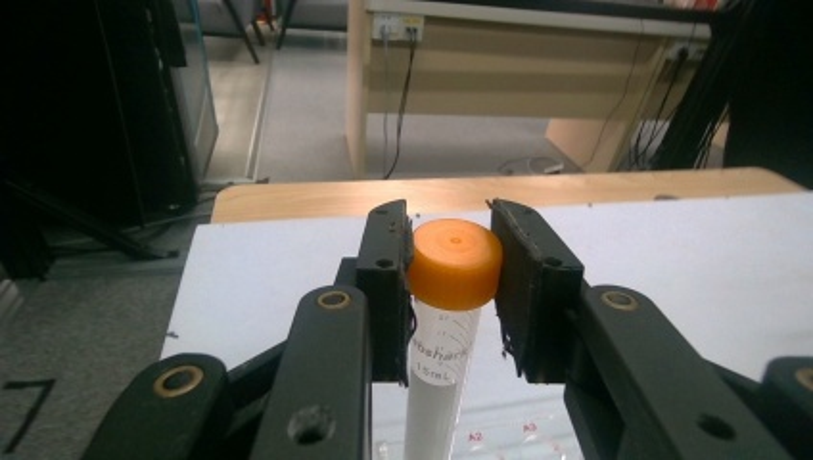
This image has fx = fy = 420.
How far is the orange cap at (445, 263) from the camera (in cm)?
9.3
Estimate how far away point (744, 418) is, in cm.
4.7
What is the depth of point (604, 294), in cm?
7.4
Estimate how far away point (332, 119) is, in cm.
238.2
